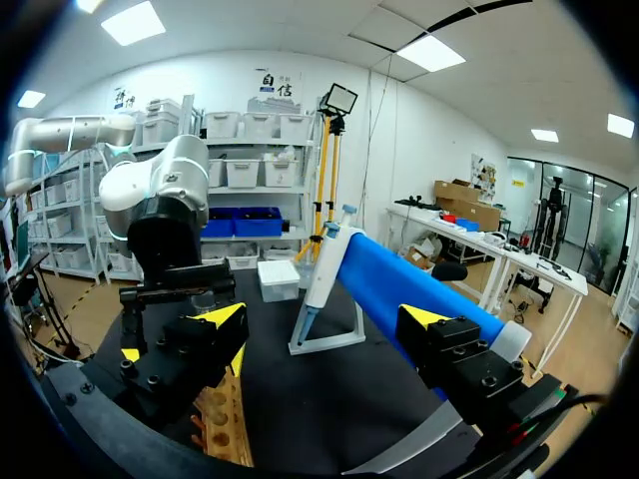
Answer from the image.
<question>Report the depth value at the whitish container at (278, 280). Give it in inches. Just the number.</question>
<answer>20.9</answer>
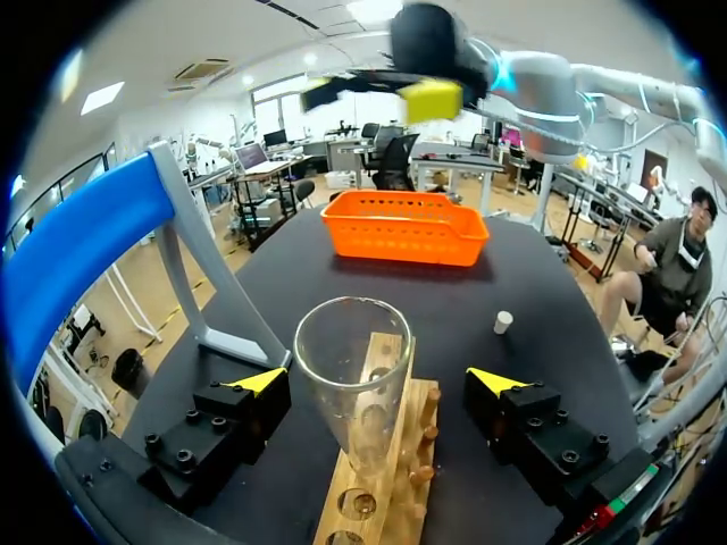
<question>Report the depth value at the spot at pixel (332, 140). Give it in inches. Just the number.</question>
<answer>143.1</answer>
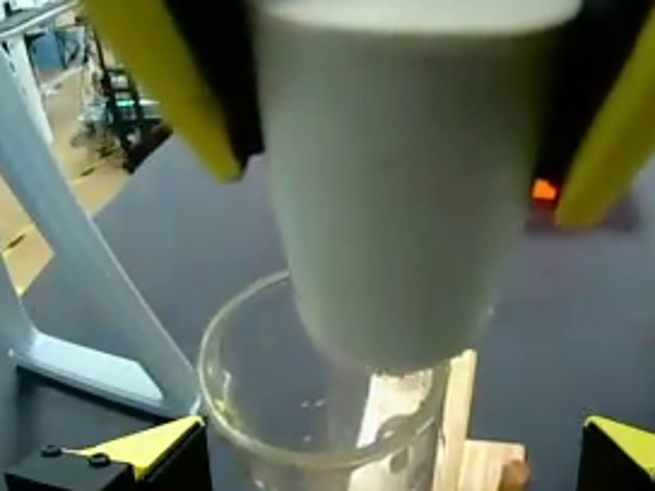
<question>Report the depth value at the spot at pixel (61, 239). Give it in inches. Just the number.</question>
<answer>8.1</answer>
